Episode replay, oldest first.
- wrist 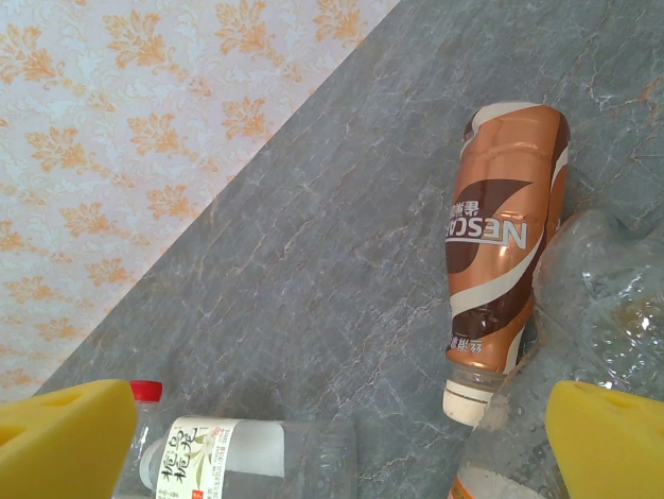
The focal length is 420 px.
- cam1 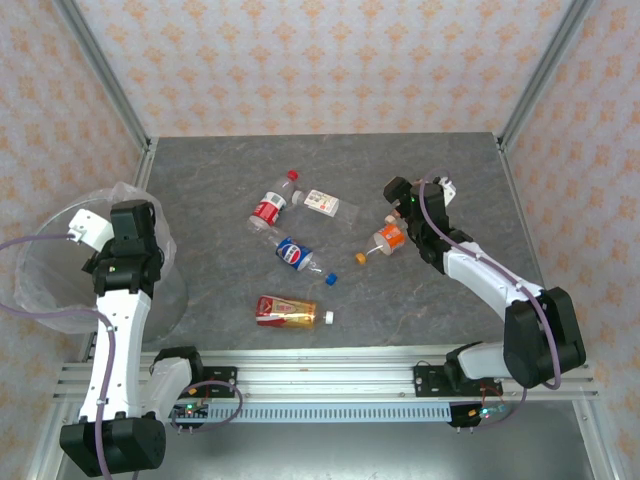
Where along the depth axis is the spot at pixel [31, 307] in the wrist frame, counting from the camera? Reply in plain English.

The camera sees the spot at pixel [31, 307] in the wrist frame at a depth of 55.9 centimetres.

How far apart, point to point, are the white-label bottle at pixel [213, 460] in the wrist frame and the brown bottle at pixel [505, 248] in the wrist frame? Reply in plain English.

The brown bottle at pixel [505, 248] in the wrist frame lies at a distance from the white-label bottle at pixel [213, 460] in the wrist frame of about 22.9 centimetres.

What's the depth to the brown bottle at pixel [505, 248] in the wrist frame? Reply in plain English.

The brown bottle at pixel [505, 248] in the wrist frame appears at a camera distance of 19.6 centimetres.

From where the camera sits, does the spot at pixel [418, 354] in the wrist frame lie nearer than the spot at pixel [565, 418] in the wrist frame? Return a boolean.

False

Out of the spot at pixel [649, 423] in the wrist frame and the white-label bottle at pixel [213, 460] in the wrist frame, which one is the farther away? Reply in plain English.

Of the spot at pixel [649, 423] in the wrist frame and the white-label bottle at pixel [213, 460] in the wrist frame, the one sitting further away is the white-label bottle at pixel [213, 460] in the wrist frame.

